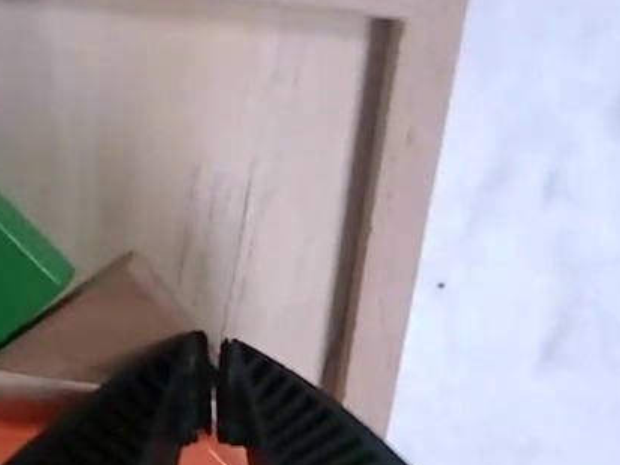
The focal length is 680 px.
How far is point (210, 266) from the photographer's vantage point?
12.1cm

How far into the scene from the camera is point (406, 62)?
0.111 m

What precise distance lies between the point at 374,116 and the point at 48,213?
2.31 inches

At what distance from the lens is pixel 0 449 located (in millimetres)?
118

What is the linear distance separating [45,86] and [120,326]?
0.140 feet

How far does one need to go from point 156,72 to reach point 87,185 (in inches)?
0.89

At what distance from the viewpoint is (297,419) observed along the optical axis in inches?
4.10

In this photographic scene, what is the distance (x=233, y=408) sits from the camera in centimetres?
11.4

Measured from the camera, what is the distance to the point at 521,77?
12.0cm

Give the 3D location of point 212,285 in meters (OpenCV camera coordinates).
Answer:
(-0.018, 0.010, 0.122)

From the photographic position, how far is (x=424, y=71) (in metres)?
0.112

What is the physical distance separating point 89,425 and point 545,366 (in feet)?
0.281

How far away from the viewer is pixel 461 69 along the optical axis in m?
0.119

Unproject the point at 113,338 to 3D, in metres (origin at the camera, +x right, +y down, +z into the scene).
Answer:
(-0.036, 0.019, 0.119)

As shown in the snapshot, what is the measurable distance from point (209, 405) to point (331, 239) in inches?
1.47

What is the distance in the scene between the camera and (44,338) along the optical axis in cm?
11.8

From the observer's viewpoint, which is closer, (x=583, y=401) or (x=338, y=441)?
(x=338, y=441)

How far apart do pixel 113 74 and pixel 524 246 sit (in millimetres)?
78

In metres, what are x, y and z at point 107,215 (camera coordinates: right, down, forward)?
(-0.036, -0.003, 0.117)

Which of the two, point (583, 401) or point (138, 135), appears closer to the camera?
point (138, 135)
